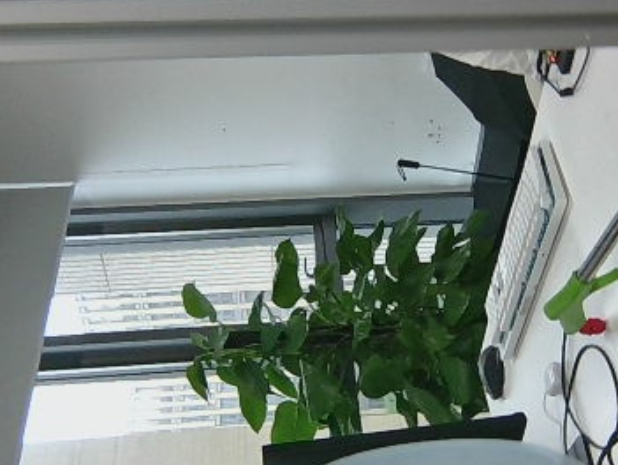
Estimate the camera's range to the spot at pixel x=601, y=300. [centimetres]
Its depth is about 106 cm.
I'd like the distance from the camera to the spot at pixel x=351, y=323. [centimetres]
Close to 309 cm.
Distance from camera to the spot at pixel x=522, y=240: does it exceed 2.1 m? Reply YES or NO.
NO
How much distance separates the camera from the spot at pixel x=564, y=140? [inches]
Its depth is about 46 in.
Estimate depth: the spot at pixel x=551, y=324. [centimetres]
Estimated at 125 cm.
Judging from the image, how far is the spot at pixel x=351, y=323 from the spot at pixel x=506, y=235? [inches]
About 69 in, straight-line.
